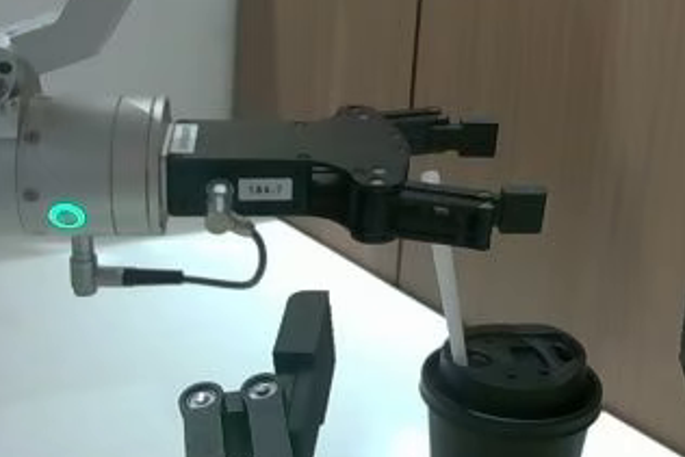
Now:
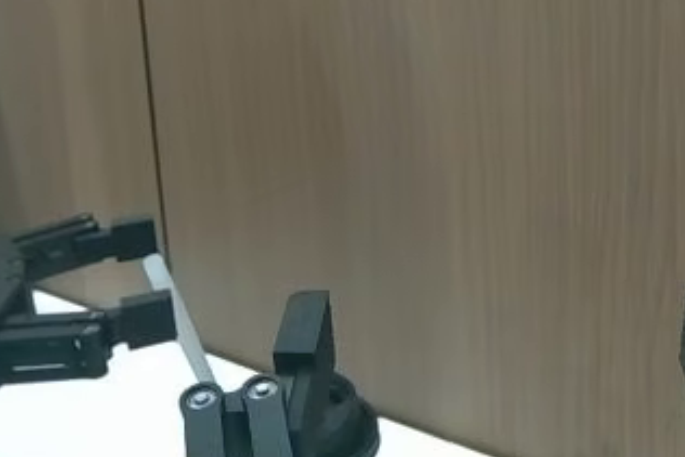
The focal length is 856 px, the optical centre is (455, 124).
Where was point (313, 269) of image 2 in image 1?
[542, 242]
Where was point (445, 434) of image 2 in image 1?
[648, 432]
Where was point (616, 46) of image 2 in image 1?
out of view
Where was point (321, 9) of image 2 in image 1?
out of view
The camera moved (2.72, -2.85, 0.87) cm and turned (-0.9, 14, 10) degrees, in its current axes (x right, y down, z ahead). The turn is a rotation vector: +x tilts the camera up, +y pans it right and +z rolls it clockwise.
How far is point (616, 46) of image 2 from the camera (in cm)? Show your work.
Same point in image 1: out of view, so can't triangulate
Depth ≈ 45.1 cm
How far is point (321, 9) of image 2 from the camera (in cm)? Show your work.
Same point in image 1: out of view, so can't triangulate
Depth ≈ 57.1 cm
